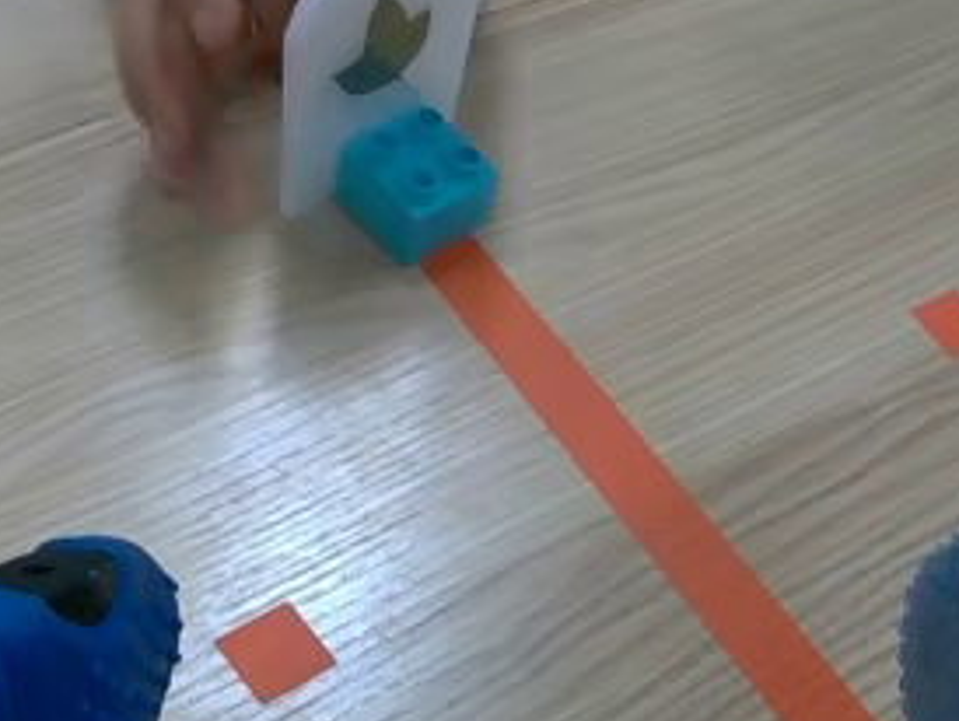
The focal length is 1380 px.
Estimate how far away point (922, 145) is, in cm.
41.6
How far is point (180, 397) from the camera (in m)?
0.345
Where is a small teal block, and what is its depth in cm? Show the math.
Pixel: (414, 183)
Endpoints: (365, 132), (467, 234)
Size in pixels = √((467 − 365)² + (234 − 132)²) = 144 px
Real size ≈ 3.8 cm
Distance from the camera = focal length × real size / size in pixels = 1380 × 3.8 / 144 = 36.4 cm
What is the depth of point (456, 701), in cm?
31.0
